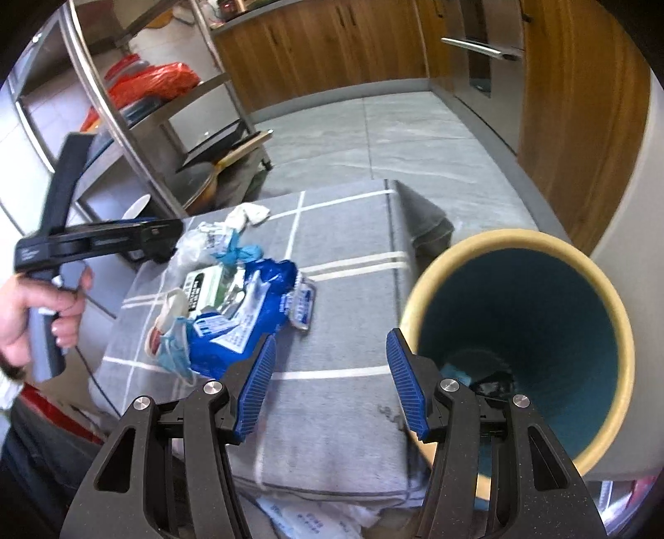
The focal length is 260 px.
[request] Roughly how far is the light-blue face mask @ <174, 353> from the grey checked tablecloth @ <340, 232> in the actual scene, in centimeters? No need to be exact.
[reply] 25 centimeters
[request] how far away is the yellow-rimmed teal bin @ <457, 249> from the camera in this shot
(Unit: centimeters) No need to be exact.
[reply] 23 centimeters
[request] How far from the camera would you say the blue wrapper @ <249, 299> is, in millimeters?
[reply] 245 millimeters
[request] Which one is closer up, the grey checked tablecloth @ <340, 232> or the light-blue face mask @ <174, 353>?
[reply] The light-blue face mask
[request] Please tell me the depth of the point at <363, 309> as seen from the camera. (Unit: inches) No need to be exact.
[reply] 10 inches
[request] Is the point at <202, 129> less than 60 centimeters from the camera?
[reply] No
